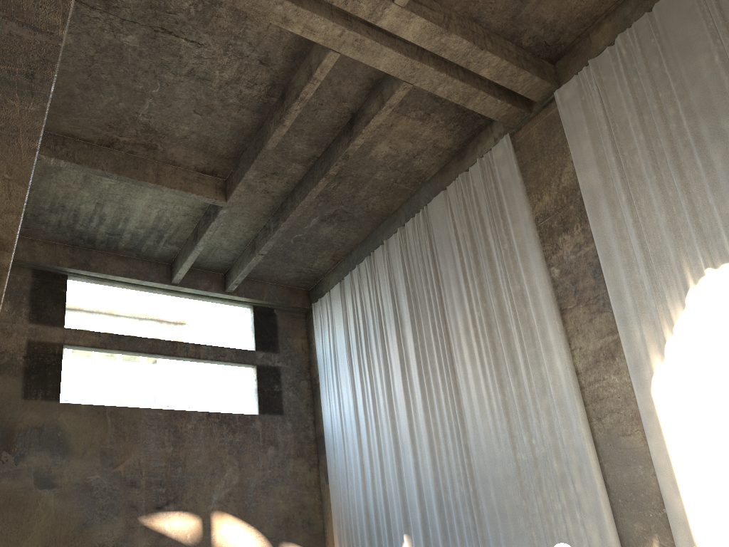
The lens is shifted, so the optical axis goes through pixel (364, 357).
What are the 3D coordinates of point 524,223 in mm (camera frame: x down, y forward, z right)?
(-2373, 11073, 2829)

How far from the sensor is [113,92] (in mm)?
10577

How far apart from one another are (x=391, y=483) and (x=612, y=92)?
8493 millimetres

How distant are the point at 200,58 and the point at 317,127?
2563 millimetres

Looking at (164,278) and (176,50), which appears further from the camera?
(164,278)

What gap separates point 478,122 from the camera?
40.3 feet

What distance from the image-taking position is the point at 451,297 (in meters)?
12.5

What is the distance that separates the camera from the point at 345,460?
15167 mm

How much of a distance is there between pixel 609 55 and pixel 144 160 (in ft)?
27.9

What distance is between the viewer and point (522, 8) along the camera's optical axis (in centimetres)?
992

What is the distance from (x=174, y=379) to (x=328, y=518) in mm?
28588

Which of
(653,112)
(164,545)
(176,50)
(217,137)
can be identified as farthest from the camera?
(164,545)

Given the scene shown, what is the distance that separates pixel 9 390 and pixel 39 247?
3.38 m

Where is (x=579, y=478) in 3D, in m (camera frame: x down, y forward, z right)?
(1.84, 9.54, 3.27)

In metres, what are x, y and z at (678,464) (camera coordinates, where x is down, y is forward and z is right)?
(1.40, 8.25, 4.14)

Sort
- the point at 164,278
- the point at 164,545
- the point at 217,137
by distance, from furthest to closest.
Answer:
1. the point at 164,278
2. the point at 164,545
3. the point at 217,137

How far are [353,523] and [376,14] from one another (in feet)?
34.0

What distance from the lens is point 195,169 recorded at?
12.6 m

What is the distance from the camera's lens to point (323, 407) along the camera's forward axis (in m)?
16.4

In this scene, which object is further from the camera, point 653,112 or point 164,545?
point 164,545

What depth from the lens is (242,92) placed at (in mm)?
10903

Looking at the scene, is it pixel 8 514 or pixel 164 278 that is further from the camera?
pixel 164 278

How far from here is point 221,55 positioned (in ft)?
33.2
